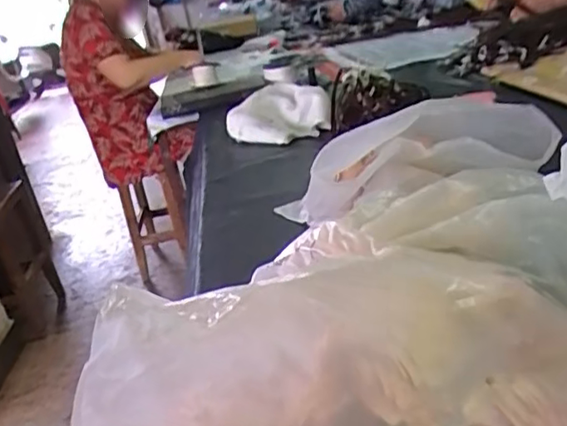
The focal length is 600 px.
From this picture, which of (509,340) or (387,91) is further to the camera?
(387,91)

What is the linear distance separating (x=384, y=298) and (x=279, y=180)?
0.66 meters

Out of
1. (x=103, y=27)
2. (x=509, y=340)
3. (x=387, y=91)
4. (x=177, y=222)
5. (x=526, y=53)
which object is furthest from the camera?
(x=177, y=222)

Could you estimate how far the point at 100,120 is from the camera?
81.11 inches

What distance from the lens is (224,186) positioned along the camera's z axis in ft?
3.43

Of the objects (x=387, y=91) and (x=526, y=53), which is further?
(x=526, y=53)

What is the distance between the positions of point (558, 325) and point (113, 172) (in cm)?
192.4

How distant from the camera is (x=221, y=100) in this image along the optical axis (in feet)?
4.47

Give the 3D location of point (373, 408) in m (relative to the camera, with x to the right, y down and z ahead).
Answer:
(0.048, 0.104, 0.319)

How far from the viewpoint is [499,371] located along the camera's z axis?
1.127 ft

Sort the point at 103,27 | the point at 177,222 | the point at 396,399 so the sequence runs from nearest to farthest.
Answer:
the point at 396,399 < the point at 103,27 < the point at 177,222

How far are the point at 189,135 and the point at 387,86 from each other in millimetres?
912

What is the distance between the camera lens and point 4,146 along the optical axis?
8.356 ft

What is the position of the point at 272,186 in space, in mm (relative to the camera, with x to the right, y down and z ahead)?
(-18, -43, 976)

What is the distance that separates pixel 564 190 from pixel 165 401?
243 mm

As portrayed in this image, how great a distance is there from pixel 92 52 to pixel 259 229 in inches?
46.54

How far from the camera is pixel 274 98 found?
1226mm

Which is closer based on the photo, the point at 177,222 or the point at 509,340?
the point at 509,340

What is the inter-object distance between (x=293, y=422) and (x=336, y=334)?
5.4 cm

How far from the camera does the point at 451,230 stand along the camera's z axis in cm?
46.9

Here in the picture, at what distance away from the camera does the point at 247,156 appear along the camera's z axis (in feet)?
3.69

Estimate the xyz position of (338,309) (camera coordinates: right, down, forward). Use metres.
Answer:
(0.030, 0.052, 0.322)

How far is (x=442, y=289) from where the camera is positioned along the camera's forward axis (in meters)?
0.37
